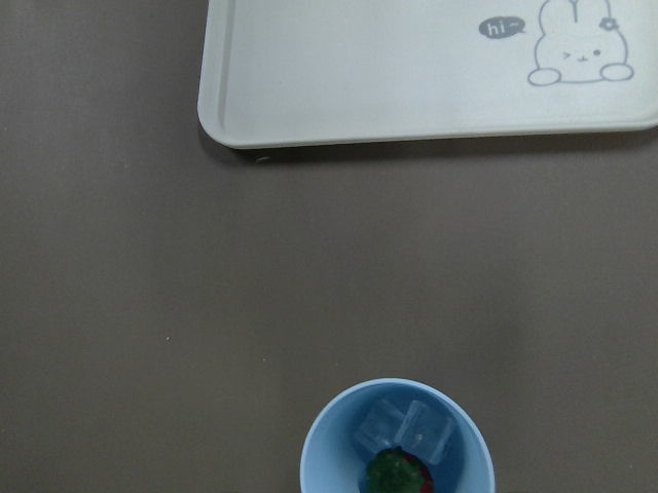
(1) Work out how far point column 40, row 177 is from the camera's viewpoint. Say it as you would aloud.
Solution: Thirty-six centimetres
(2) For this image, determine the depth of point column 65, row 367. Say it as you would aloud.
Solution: Thirty-two centimetres
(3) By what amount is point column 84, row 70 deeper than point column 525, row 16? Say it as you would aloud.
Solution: Six centimetres
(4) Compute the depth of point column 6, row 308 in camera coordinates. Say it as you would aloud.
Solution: Thirty-four centimetres
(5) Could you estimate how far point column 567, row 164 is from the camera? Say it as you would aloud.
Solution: Twenty-eight centimetres
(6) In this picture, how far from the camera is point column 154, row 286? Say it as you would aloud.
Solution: Thirty-two centimetres
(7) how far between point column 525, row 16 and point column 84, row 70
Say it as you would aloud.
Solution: Thirty-three centimetres
